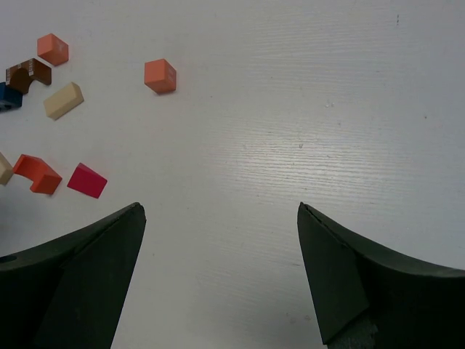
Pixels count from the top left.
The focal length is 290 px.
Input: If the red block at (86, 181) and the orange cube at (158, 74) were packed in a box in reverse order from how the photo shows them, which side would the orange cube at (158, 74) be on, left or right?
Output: left
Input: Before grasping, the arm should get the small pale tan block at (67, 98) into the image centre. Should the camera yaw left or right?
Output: left
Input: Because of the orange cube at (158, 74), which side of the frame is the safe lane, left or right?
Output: right
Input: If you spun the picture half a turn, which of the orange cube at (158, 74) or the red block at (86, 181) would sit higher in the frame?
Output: the red block
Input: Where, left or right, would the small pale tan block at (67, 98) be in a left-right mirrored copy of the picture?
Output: right
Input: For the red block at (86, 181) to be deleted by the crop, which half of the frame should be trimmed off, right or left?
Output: left
